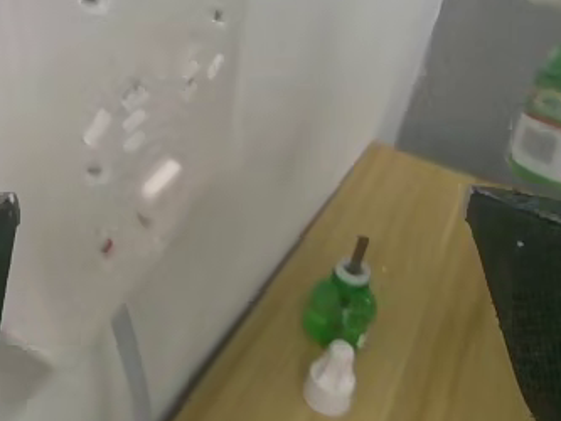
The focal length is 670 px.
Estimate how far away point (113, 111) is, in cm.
15.2
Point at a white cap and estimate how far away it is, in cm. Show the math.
Location: (327, 378)
Endpoints: (329, 346), (329, 416)
Span in pixels = 416 − 346 = 70 px
True span ≈ 3.8 cm
Distance from the camera = focal length × true span / span in pixels = 670 × 3.8 / 70 = 36.4 cm
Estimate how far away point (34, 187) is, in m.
0.137
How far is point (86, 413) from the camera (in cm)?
24.7
